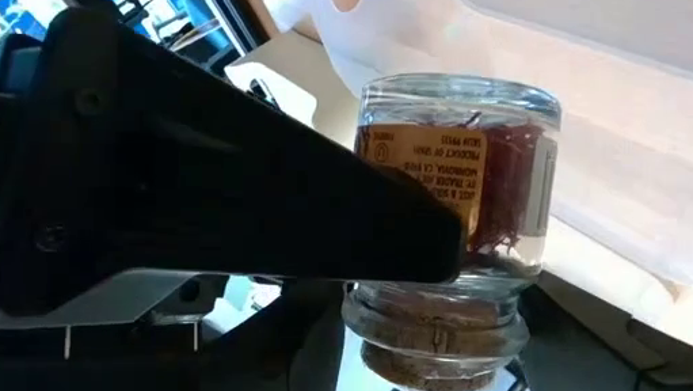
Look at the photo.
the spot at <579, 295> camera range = 8.1 cm
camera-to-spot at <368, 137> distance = 8.6 cm
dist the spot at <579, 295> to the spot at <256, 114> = 7.0 cm
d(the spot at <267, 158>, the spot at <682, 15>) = 17.4 cm
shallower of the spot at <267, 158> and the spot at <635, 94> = the spot at <267, 158>
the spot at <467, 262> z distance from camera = 7.7 cm
